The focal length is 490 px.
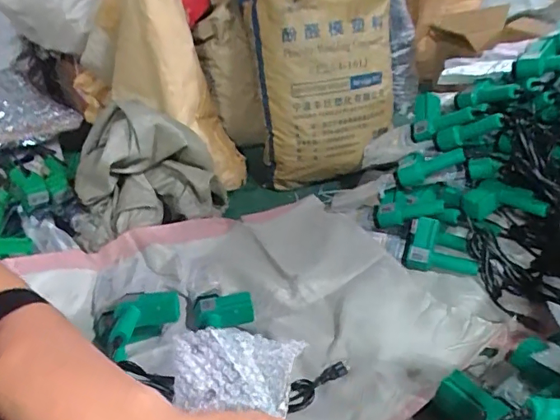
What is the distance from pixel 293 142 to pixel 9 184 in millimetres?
783

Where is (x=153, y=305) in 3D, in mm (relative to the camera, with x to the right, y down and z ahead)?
(-241, 183, 925)

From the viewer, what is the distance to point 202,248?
117.4 cm

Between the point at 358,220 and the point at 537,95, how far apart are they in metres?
0.48

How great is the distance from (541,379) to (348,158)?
75.6 centimetres

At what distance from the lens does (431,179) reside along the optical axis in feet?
3.83

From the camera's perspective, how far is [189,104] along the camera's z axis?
4.349 feet

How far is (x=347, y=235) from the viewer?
46.09 inches

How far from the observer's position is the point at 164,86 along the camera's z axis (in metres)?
1.28

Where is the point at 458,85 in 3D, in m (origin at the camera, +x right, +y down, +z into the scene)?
(0.444, -0.311, 1.209)

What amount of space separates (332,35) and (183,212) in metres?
0.62

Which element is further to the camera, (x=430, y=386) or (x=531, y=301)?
(x=531, y=301)

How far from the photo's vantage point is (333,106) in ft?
4.36

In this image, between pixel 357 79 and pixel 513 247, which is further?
pixel 357 79

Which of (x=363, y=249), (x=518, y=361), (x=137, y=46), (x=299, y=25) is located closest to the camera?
(x=518, y=361)

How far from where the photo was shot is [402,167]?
3.809ft

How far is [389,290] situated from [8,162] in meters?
1.06

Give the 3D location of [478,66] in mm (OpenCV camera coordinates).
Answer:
(474, -342, 1155)

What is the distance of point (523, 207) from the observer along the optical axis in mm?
1075

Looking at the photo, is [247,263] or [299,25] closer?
[247,263]

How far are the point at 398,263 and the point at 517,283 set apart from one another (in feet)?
0.82

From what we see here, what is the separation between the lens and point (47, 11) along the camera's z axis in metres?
1.45

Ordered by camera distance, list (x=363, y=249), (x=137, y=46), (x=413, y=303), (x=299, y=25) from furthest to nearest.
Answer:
(x=299, y=25)
(x=137, y=46)
(x=363, y=249)
(x=413, y=303)
